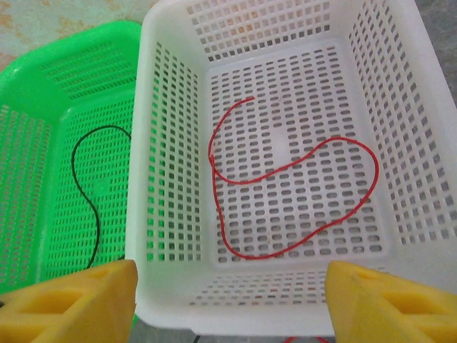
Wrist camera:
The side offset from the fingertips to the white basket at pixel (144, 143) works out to 8.6 cm left.
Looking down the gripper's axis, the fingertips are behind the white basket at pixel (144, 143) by 18.8 cm.
